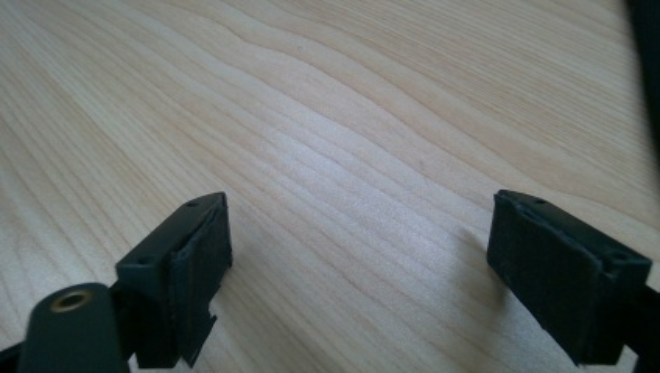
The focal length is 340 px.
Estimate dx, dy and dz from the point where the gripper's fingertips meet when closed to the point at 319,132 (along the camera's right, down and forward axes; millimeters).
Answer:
(-12, -26, 13)

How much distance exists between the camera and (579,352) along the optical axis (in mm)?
62

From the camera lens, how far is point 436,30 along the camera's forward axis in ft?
0.51

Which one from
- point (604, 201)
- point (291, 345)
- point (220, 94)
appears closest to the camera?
point (291, 345)

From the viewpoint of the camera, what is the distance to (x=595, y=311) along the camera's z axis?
5.8 centimetres

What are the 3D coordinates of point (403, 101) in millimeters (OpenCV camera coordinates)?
(29, -33, 133)

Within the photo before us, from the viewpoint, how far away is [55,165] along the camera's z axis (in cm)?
11.9

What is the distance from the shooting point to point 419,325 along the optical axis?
94 mm

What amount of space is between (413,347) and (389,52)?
0.12 meters

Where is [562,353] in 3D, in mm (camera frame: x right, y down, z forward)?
(63, 45, 90)

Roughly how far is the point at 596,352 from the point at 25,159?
0.17 meters

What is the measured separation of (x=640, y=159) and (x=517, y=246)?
0.08 m

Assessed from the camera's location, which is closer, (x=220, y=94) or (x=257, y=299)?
(x=257, y=299)

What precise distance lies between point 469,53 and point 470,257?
0.09 metres

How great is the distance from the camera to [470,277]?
0.328 feet

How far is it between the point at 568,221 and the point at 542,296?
0.02m

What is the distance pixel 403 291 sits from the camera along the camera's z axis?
0.322ft

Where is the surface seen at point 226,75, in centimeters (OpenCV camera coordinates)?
(-4.3, -4.6, 14.0)

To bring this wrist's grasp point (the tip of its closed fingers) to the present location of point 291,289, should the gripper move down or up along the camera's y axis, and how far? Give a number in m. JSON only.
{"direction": "down", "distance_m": 0.024}

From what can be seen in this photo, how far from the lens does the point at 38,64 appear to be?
0.14 metres

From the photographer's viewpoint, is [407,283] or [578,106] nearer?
[407,283]

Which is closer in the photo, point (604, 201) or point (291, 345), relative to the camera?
point (291, 345)

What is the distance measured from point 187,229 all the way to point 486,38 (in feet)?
0.49

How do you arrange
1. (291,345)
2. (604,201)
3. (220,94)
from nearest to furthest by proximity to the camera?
1. (291,345)
2. (604,201)
3. (220,94)

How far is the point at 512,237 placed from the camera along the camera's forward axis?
79mm

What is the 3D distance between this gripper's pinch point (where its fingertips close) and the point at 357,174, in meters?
0.01

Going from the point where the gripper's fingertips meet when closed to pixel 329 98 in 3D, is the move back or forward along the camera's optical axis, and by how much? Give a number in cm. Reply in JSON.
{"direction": "forward", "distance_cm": 2.1}
